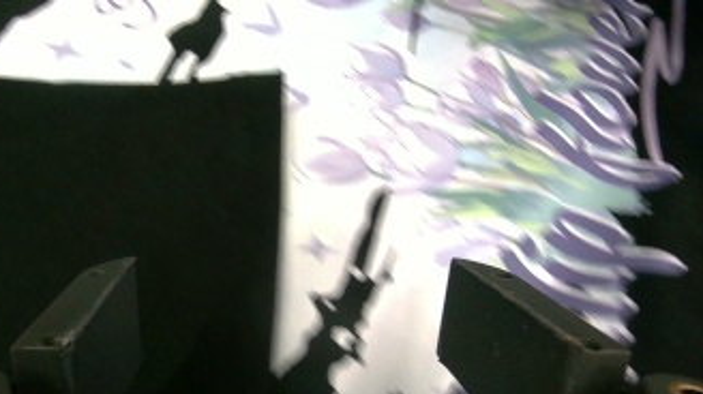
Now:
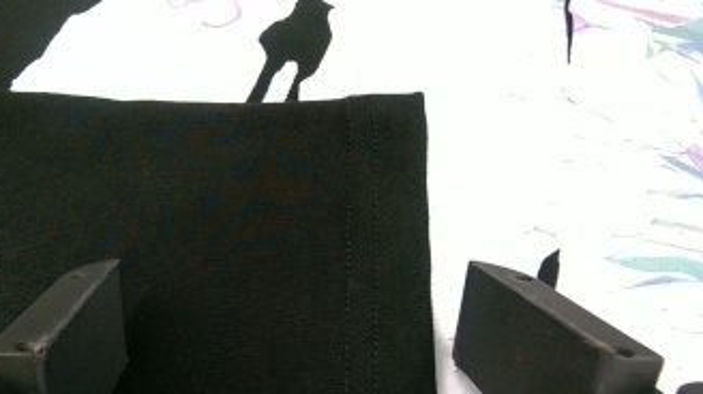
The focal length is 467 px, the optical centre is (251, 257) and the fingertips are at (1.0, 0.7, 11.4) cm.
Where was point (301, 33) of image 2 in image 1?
[200, 30]
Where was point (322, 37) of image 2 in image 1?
[214, 31]
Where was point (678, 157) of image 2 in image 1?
[484, 118]
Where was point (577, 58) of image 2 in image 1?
[418, 49]
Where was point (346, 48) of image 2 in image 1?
[234, 40]
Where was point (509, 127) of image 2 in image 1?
[357, 100]
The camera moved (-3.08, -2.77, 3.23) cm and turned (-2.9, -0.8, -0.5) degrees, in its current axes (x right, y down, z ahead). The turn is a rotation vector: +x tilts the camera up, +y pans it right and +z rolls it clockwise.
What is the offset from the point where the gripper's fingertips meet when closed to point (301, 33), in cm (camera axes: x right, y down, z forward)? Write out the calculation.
In image 1: (200, 30)
Lens distortion: small
Without the rotation = (200, 30) rotated by (2.9, 0.8, 0.5) degrees = (207, 0)
Shift in x = 207 − 301 = -94 px
Pixels from centre = 207 − 251 = -44 px
Depth = (focal length × move right − pixels from centre × move ahead) ÷ shift = (467 × (-3.08) − (-44) × 3.23) ÷ (-94) = (-1438.36 − (-142.12)) ÷ (-94) = -1296.24 ÷ (-94) = 13.8 cm
Right of the camera = (x − centre x) × depth ÷ focal length = (301 − 251) × 13.8 ÷ 467 = 1.5 cm
Down from the camera = (y − centre y) × depth ÷ focal length = (33 − 257) × 13.8 ÷ 467 = -6.6 cm
From the fingertips = (right, down, depth) − fingertips = (1.5, -6.6, 13.8) − (1.0, 0.7, 11.4) = (0.5, -7.3, 2.4) cm
Is that point where the fingertips would close? no
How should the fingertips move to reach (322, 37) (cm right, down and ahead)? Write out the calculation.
In image 1: (214, 31)
Lens distortion: small
Without the rotation = (214, 31) rotated by (2.9, 0.8, 0.5) degrees = (222, 1)
Shift in x = 222 − 322 = -100 px
Pixels from centre = 222 − 251 = -29 px
Depth = (focal length × move right − pixels from centre × move ahead) ÷ shift = (467 × (-3.08) − (-29) × 3.23) ÷ (-100) = (-1438.36 − (-93.67)) ÷ (-100) = -1344.69 ÷ (-100) = 13.4 cm
Right of the camera = (x − centre x) × depth ÷ focal length = (322 − 251) × 13.4 ÷ 467 = 2.0 cm
Down from the camera = (y − centre y) × depth ÷ focal length = (37 − 257) × 13.4 ÷ 467 = -6.3 cm
From the fingertips = (right, down, depth) − fingertips = (2.0, -6.3, 13.4) − (1.0, 0.7, 11.4) = (1.0, -7.0, 2.0) cm
Is that point where the fingertips would close? no
